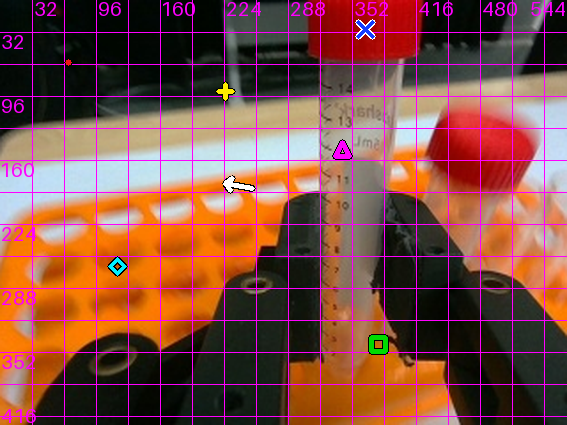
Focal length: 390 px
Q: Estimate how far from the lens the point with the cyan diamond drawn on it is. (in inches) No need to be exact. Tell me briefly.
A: 6 inches from the camera.
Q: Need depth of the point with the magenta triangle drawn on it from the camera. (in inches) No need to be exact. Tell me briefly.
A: 3 inches or so.
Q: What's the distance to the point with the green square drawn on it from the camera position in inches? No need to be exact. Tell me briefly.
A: Around 5 inches.
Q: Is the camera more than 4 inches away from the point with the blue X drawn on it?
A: Nope.
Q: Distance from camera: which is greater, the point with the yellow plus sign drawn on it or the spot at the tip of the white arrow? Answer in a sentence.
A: The point with the yellow plus sign drawn on it, by depth.
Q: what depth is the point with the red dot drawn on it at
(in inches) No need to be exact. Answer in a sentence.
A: That's 57 inches.
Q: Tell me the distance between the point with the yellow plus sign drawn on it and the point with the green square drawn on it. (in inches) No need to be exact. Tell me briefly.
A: Roughly 71 inches in a straight line.
